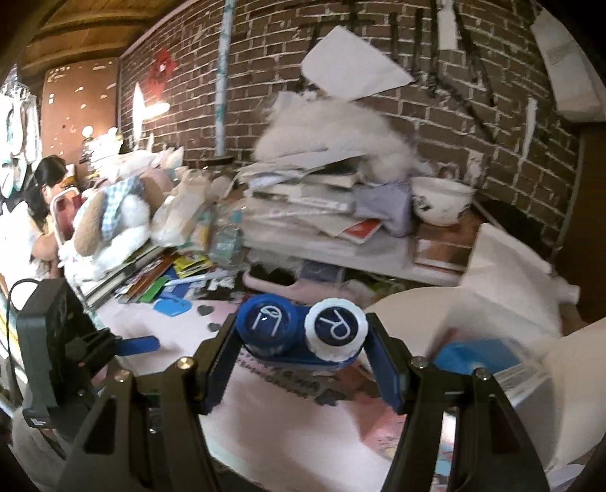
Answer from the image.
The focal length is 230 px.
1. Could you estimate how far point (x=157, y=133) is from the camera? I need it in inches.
37 inches
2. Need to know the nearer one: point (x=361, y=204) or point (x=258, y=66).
Point (x=361, y=204)
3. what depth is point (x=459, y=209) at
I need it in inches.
11 inches
